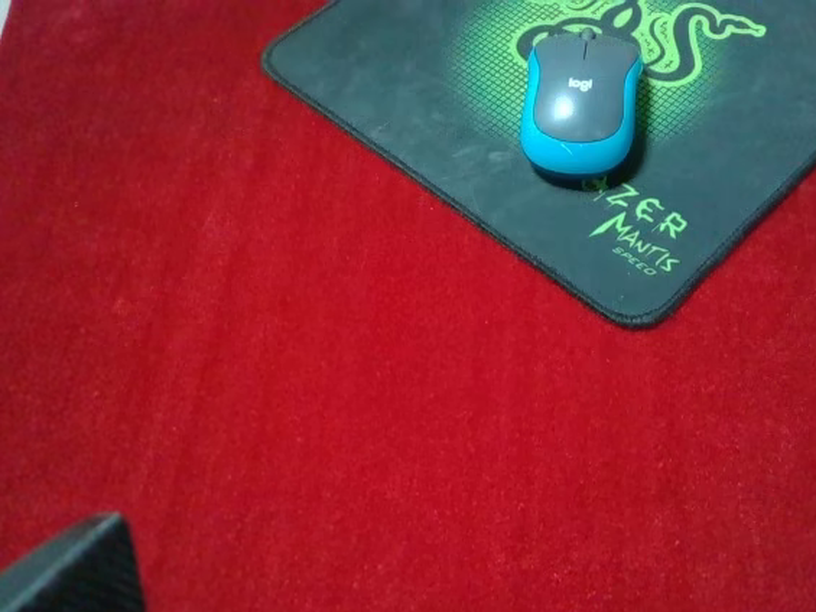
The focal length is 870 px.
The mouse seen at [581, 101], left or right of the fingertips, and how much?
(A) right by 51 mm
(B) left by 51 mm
A

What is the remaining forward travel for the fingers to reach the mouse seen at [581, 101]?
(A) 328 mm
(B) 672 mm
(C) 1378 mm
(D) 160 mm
A

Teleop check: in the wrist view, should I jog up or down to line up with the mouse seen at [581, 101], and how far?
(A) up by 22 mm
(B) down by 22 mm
A

